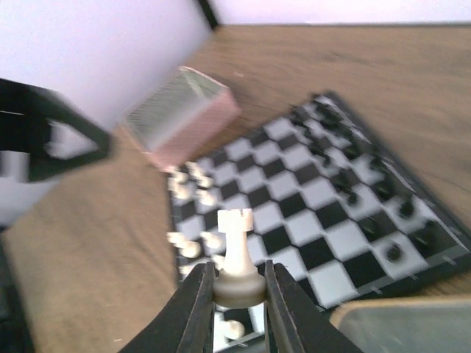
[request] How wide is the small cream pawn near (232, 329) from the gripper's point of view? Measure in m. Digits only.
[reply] 0.021
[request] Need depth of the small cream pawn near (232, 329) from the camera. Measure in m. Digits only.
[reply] 0.266
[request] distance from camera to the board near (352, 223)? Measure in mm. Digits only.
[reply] 286
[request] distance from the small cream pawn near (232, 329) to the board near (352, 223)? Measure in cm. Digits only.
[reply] 15.4
